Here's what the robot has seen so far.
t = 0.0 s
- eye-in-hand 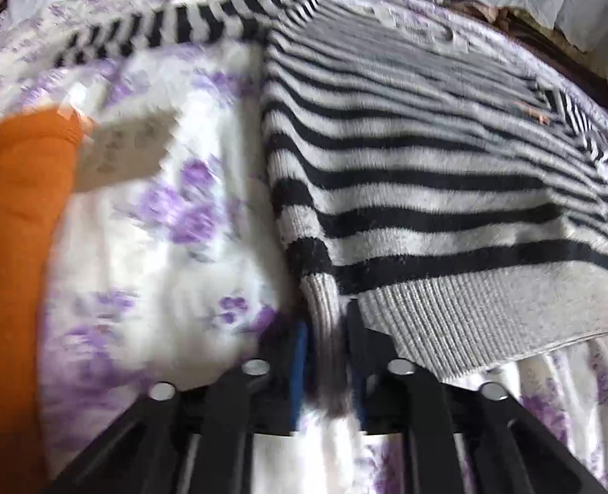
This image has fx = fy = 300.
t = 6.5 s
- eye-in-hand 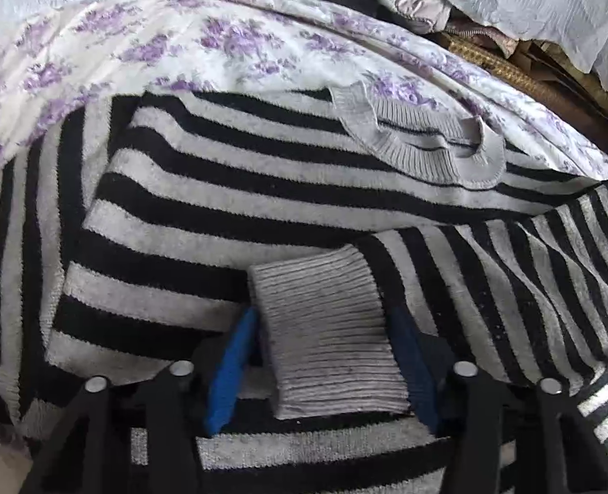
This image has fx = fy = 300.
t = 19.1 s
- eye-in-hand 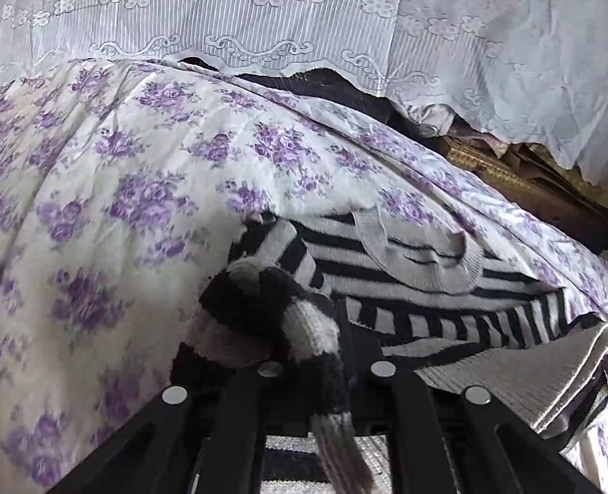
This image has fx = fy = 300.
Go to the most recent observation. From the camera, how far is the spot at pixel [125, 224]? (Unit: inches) 7.9 in
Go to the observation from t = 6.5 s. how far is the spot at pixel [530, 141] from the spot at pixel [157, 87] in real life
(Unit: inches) 13.3 in
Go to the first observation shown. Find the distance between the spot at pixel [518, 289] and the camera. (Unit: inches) 5.3 in
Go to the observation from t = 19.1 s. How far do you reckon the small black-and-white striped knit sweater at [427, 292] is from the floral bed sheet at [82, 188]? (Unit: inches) 12.7 in
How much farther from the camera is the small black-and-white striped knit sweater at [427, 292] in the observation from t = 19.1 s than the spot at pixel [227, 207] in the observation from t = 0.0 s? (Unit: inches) 4.9 in
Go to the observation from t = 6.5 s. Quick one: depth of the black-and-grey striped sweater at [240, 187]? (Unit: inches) 5.7 in
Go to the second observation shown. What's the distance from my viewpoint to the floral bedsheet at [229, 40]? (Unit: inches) 8.2 in
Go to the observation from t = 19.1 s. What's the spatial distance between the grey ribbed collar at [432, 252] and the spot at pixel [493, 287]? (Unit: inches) 3.4 in
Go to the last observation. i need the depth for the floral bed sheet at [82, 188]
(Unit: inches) 8.1 in
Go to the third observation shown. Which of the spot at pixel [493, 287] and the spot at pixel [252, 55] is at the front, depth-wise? the spot at pixel [493, 287]
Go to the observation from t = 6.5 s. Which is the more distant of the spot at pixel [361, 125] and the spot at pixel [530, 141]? the spot at pixel [530, 141]
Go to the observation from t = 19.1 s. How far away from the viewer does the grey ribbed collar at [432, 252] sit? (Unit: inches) 11.4 in
